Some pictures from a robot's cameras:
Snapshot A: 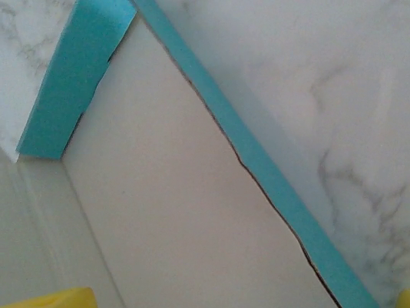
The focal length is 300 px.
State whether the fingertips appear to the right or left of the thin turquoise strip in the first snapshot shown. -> Right
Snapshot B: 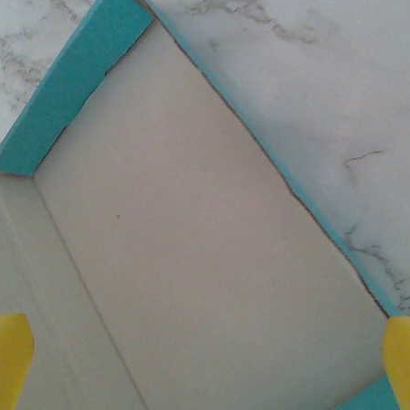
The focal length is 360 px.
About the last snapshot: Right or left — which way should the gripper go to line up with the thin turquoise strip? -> Left
